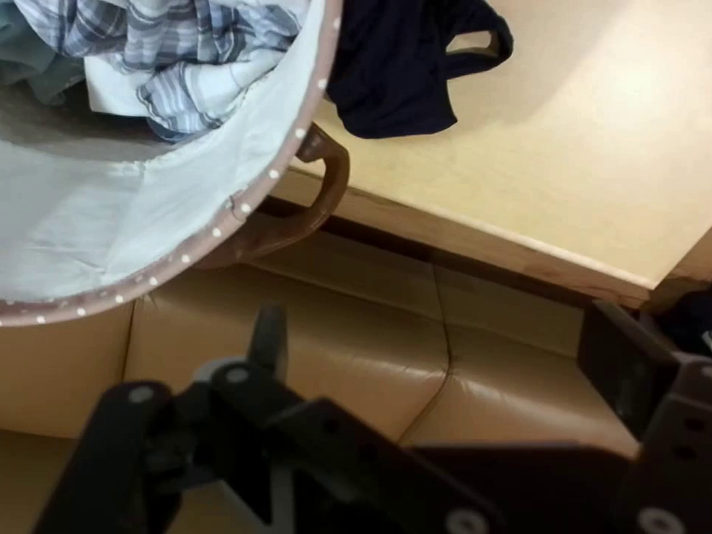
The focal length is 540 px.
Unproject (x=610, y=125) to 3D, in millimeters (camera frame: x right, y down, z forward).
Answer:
(354, -197, 774)

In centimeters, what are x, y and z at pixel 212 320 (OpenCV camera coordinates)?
(-25.4, 9.5, 95.1)

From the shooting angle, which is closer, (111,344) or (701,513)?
(701,513)

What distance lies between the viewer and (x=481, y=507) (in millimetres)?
72

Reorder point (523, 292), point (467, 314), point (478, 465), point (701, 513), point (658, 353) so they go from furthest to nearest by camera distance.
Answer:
point (523, 292)
point (467, 314)
point (658, 353)
point (478, 465)
point (701, 513)

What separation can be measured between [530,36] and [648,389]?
0.67 metres

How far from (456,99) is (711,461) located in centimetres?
70.7

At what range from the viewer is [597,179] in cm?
82.6

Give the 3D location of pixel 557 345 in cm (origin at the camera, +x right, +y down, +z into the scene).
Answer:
(44.5, 17.5, 122.5)

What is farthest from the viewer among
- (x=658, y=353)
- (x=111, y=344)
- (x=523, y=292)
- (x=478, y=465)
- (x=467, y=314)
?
(x=523, y=292)

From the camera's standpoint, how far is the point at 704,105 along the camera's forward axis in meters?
0.76

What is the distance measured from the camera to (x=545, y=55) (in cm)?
71.1

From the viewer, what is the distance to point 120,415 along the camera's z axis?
9.9 cm

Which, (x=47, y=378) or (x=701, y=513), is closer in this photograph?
(x=701, y=513)

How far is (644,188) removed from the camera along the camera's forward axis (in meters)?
0.84

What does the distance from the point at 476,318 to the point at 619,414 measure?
3.507ft

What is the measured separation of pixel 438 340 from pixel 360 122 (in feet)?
1.88

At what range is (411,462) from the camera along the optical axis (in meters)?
0.08

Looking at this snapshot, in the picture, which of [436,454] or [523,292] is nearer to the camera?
[436,454]

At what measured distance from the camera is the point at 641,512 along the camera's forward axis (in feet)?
0.24

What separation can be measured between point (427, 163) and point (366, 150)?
9.3 cm

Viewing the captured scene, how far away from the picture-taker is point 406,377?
1042 millimetres

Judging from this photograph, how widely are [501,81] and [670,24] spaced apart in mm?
206
